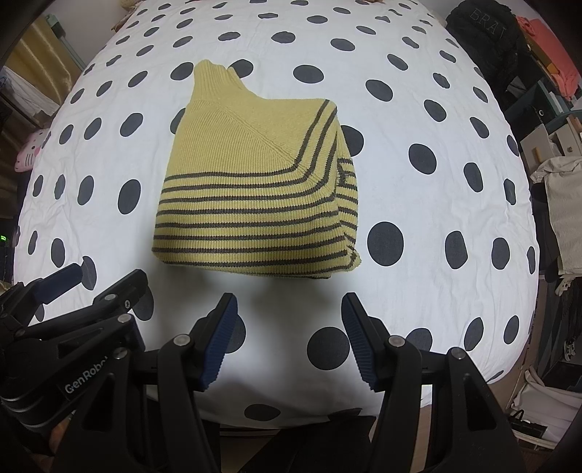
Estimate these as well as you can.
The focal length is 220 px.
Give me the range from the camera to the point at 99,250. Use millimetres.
290

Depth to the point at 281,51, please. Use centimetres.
37.5

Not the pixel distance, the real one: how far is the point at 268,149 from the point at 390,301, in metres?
0.280

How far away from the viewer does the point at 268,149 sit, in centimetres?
27.2

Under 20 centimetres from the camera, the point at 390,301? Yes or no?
No.

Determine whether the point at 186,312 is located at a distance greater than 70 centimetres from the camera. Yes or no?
No.

